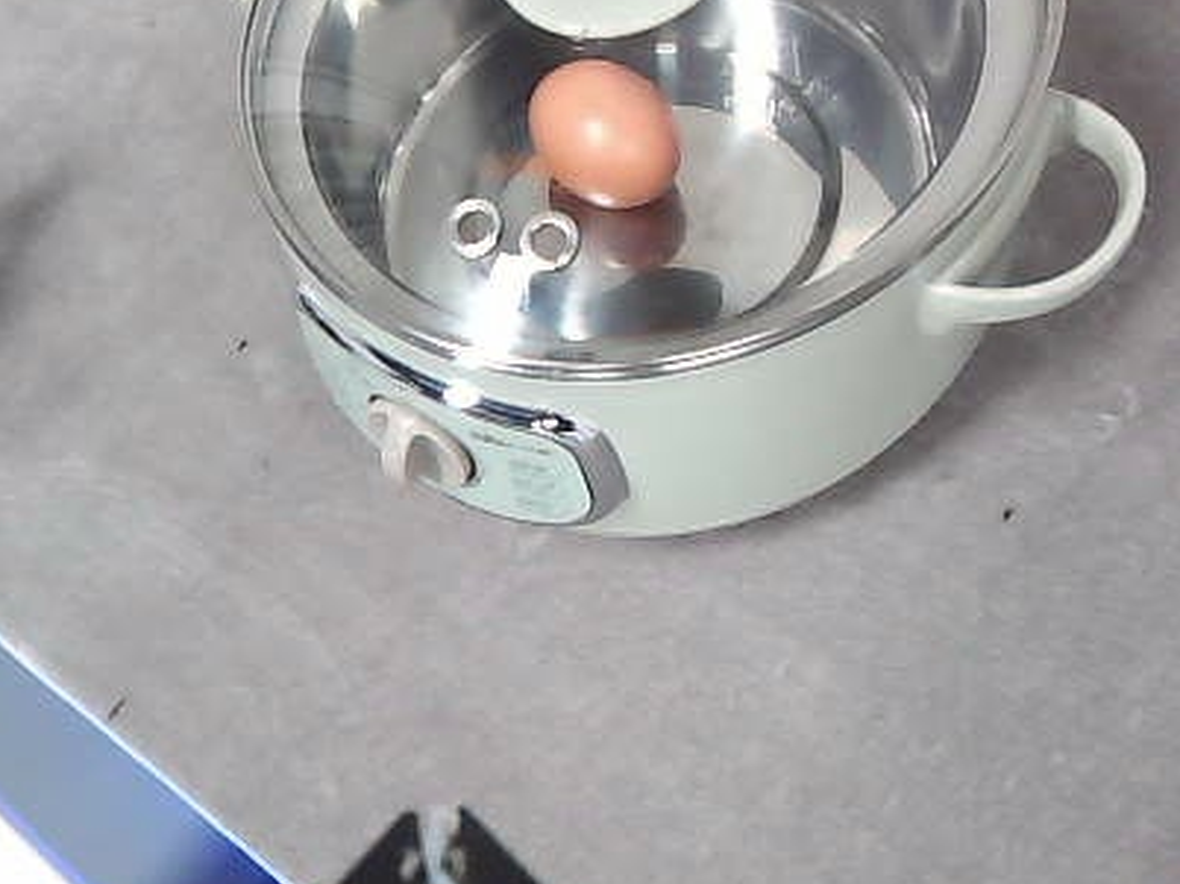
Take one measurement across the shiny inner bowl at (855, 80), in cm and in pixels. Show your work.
Physical size: about 22.4 cm
Edges: (250, 132), (1017, 132)
Apparent size = 1017 - 250 = 767 px
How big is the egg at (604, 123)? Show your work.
Physical size: about 4.7 cm
Edges: (604, 60), (604, 207)
Apparent size = 207 - 60 = 147 px
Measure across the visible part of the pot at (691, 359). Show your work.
Physical size: about 24.3 cm
Edges: (271, 211), (1140, 211)
Apparent size = 1140 - 271 = 869 px
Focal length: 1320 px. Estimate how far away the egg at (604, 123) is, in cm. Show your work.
Depth = focal length * physical size / apparent size = 1320 * 4.7 / 147 = 42.2 cm
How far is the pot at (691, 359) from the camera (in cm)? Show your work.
Depth = focal length * physical size / apparent size = 1320 * 24.3 / 869 = 36.9 cm
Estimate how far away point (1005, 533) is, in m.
0.452
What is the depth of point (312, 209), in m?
0.404
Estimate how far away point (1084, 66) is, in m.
0.505
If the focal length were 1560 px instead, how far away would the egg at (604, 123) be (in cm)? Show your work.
Depth = focal length * physical size / apparent size = 1560 * 4.7 / 147 = 49.9 cm
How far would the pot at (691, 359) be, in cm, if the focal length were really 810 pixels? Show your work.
Depth = focal length * physical size / apparent size = 810 * 24.3 / 869 = 22.7 cm
